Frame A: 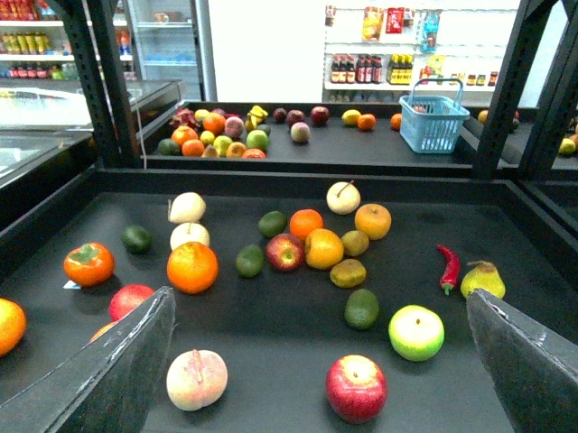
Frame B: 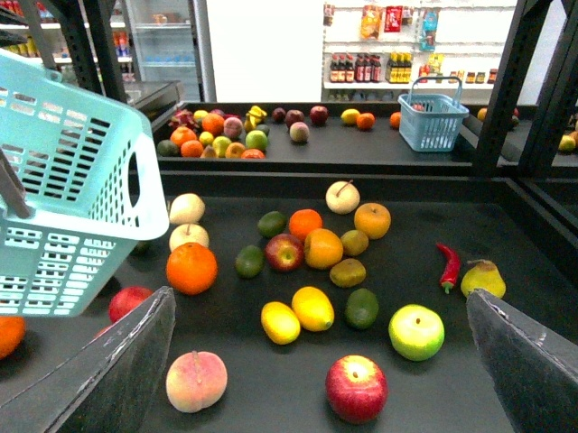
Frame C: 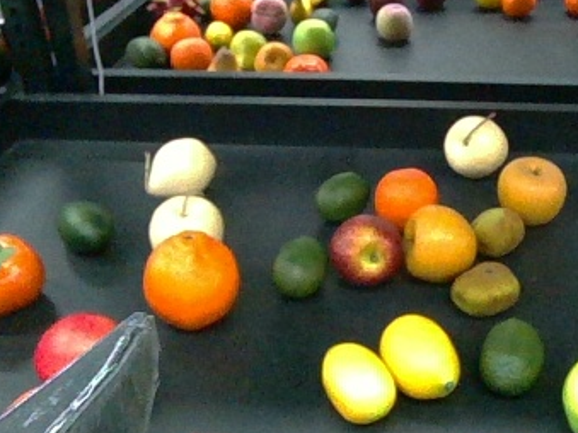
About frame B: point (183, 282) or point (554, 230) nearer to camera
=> Point (183, 282), by the look of it.
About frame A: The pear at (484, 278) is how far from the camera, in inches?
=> I'd estimate 25.9 inches.
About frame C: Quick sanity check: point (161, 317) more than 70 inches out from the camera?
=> No
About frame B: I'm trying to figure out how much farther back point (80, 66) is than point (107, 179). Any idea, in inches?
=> Roughly 13.5 inches.
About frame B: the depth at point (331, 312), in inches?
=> Roughly 24.2 inches.
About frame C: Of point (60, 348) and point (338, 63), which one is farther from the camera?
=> The more distant is point (338, 63).
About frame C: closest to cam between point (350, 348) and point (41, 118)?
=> Point (350, 348) is closer.
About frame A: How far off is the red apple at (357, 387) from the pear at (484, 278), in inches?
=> They're about 13.6 inches apart.
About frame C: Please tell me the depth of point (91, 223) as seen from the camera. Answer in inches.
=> 33.0 inches from the camera.
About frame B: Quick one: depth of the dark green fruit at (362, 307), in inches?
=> It's roughly 24.3 inches from the lens.
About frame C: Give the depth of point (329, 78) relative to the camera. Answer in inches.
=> Approximately 45.5 inches.
